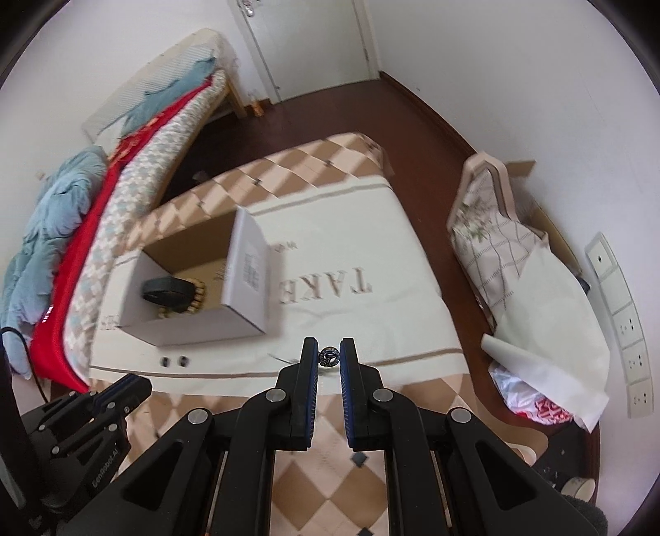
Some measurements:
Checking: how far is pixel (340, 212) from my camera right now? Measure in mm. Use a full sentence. Pixel (340, 212) is at a depth of 310 millimeters.
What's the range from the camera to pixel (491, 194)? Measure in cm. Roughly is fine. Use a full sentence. Pixel (491, 194) is at a depth of 50 centimeters.
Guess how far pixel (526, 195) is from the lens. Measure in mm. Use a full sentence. Pixel (526, 195) has a depth from the camera of 509 millimeters.
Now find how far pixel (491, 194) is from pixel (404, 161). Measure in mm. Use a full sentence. In the real scene, pixel (404, 161) and pixel (491, 194) are separated by 589 millimeters, point to point.
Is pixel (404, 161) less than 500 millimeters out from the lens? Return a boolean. false
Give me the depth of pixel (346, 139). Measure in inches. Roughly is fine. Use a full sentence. The range from the camera to pixel (346, 139) is 16 inches.
